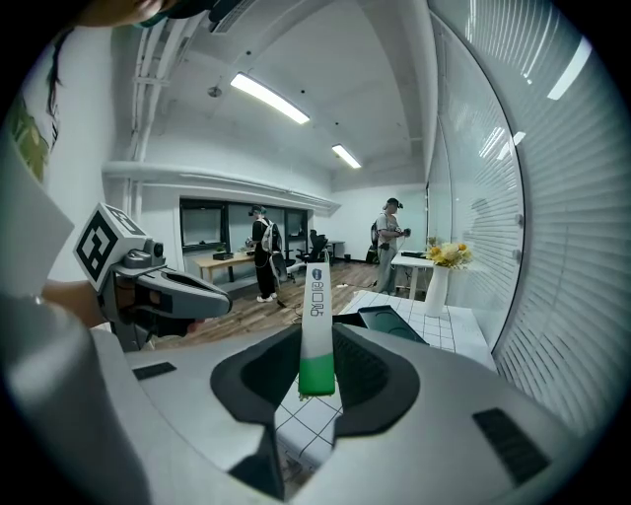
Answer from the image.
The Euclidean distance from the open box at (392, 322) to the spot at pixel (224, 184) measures 3.00 metres.
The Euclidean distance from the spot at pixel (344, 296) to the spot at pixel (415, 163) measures 4.25 metres.
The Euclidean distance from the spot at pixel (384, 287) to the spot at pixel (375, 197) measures 3.15 metres.
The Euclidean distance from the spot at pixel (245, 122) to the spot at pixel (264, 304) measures 3.47 metres.
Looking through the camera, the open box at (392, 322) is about 0.45 metres away.
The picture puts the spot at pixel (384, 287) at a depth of 2.37 metres.
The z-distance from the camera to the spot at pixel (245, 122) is 2.25 metres.
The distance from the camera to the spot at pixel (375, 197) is 4.39 metres.
